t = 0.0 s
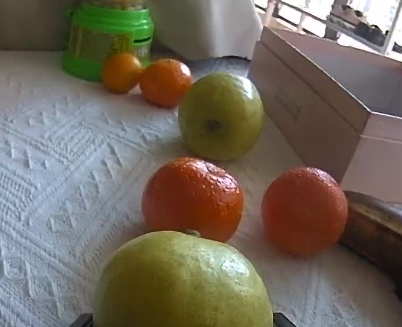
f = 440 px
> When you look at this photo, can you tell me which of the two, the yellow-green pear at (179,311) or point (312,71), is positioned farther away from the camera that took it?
Point (312,71) is further away.
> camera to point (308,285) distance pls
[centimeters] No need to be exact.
Looks like 22 centimeters.
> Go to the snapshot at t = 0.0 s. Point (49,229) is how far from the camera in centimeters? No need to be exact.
Close to 21 centimeters.
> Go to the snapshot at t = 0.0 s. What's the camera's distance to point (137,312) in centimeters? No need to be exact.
It's about 11 centimeters away.
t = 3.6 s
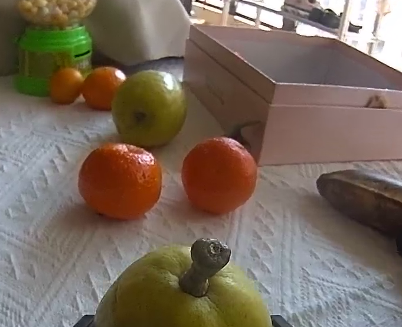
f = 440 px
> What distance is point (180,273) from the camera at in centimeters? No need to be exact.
11 centimeters from the camera.
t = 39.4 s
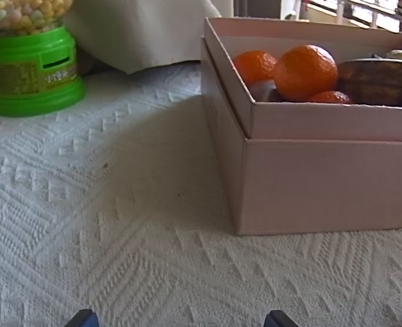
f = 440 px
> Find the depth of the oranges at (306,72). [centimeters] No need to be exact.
27 centimeters, roughly.
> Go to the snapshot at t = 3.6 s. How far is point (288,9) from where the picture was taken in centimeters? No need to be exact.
Estimated at 228 centimeters.
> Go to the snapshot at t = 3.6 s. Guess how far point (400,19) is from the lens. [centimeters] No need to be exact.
About 221 centimeters from the camera.
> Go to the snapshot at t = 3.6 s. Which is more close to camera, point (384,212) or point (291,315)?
The closer one is point (291,315).
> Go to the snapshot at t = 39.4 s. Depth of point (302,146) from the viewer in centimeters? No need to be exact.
I'd say 19 centimeters.
